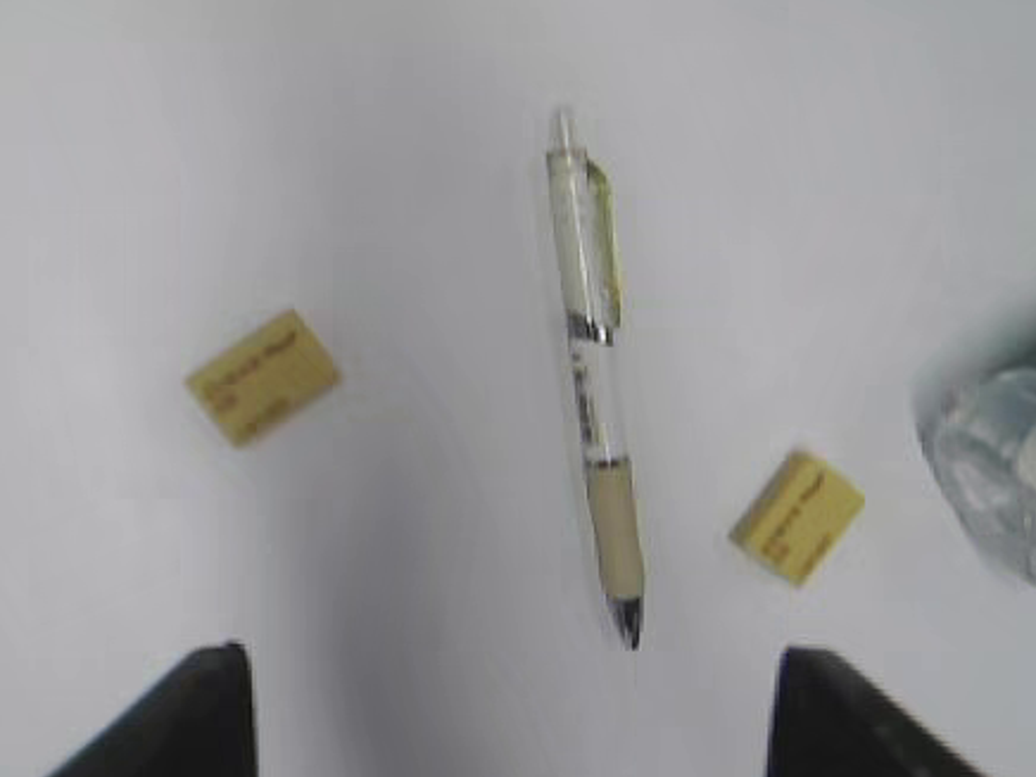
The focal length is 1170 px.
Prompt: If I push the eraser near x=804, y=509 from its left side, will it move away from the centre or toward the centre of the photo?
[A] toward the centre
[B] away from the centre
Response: [B] away from the centre

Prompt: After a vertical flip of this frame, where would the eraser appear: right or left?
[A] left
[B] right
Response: [B] right

